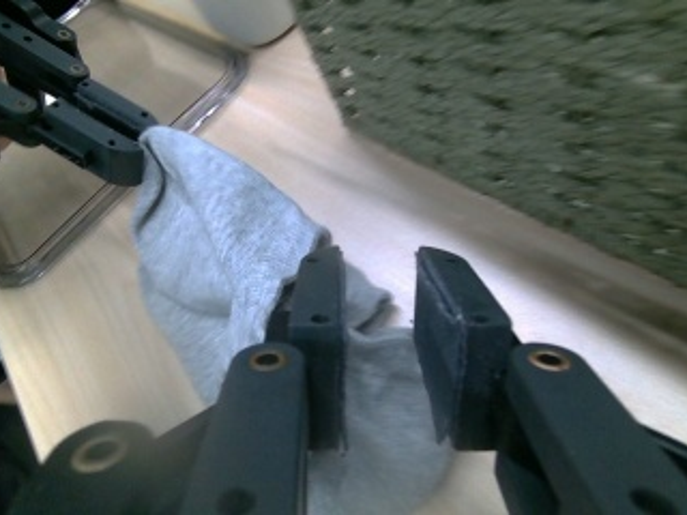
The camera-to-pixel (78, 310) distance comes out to 23.2 centimeters.
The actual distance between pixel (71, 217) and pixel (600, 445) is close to 29.2 centimeters.
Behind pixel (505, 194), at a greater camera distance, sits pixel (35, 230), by 10.9 centimeters.
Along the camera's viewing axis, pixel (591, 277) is 15.2 centimeters out.
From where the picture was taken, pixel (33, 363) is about 22.4 centimeters away.
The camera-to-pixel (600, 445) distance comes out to 5.2 centimeters.
